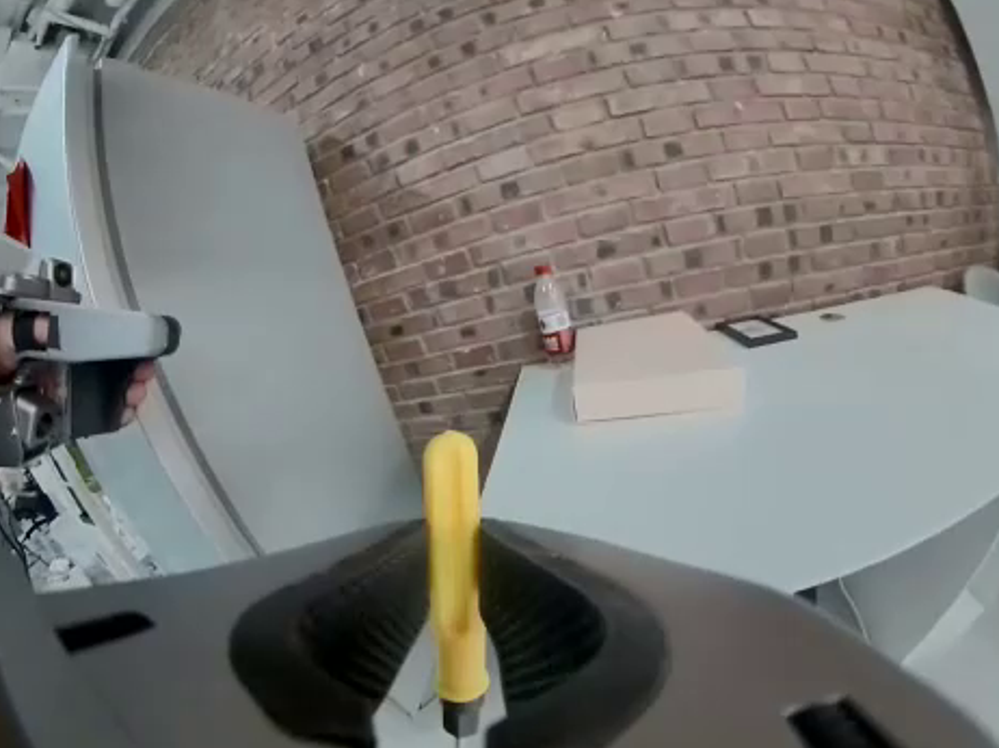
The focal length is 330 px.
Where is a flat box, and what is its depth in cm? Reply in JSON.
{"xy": [651, 372], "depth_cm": 42.7}
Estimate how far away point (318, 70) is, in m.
0.663
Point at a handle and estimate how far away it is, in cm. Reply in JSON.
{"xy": [453, 543], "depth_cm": 10.8}
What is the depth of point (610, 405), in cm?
44.5
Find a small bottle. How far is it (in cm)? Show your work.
Pixel: (550, 312)
Edges: (545, 267), (561, 354)
Span in the image = √((561 - 545)² + (354 - 267)²) = 88 px
True span ≈ 19.0 cm
Distance = focal length · true span / span in the image = 330 · 19.0 / 88 = 71.2 cm
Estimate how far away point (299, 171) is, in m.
0.654
